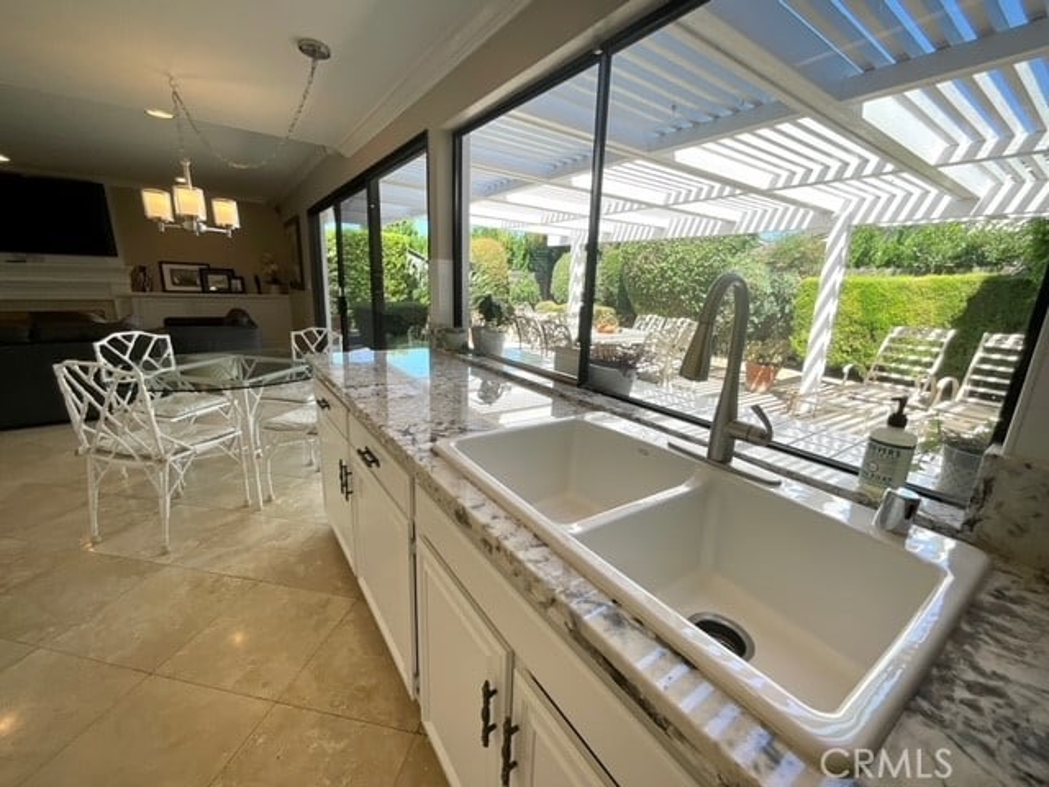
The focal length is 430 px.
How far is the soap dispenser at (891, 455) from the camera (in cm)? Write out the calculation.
Edge pixels: (905, 396), (875, 500)
Actual size ≈ 20.2 cm
Size in the image = √((905 - 875)² + (500 - 396)²) = 108 px
Distance = focal length · actual size / size in the image = 430 · 20.2 / 108 = 80.4 cm
